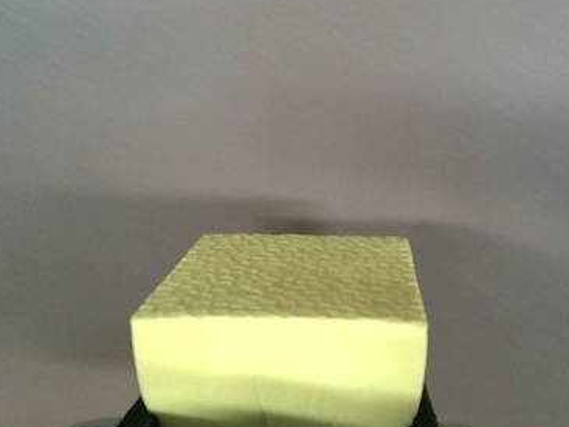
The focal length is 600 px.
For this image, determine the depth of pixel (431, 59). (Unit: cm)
20.5 cm

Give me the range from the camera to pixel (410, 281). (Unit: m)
0.139 m

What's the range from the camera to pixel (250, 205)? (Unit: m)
0.221 m

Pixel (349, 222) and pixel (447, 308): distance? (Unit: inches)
2.0 in

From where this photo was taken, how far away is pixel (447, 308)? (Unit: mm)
229 mm

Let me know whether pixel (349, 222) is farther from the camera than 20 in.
no

